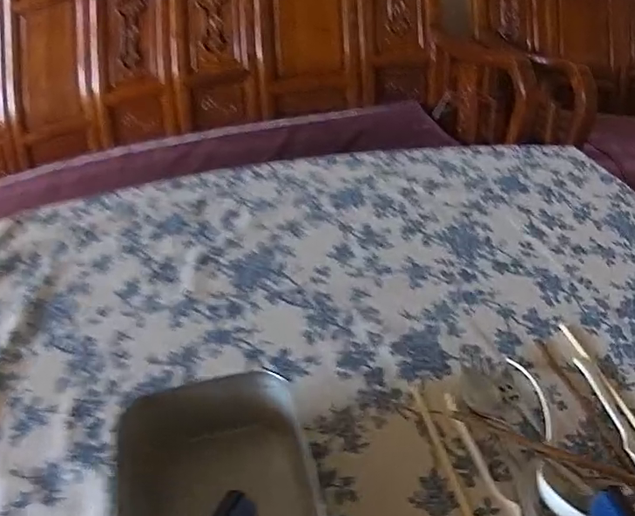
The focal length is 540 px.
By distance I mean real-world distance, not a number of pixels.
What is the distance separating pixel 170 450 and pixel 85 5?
4.393ft

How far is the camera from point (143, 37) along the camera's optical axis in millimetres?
1312

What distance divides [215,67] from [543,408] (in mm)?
1251

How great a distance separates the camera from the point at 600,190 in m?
0.712

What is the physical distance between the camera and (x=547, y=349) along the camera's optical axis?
43.0 cm

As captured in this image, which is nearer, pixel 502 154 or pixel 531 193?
pixel 531 193

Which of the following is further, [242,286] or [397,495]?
[242,286]

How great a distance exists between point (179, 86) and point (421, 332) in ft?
3.731

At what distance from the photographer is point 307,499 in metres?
0.325

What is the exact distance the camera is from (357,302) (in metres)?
0.507

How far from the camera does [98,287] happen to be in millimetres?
572

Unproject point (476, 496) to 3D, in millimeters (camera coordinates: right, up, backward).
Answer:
(102, -155, -314)

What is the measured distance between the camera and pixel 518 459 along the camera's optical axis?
334 millimetres

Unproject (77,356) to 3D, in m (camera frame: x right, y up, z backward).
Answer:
(-0.235, -0.083, -0.474)

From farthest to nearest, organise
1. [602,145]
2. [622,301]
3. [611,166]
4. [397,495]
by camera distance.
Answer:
[602,145] > [611,166] > [622,301] > [397,495]

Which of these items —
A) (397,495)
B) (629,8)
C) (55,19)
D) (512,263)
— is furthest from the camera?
(629,8)

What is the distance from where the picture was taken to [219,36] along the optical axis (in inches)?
52.58

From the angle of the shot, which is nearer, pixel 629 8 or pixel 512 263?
pixel 512 263

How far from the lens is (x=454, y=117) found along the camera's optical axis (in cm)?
126.8

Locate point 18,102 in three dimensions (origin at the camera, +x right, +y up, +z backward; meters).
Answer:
(-0.858, 0.469, -1.312)

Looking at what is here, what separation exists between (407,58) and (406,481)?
1283 mm

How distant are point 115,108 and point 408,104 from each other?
796 millimetres

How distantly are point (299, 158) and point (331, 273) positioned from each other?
0.630 m
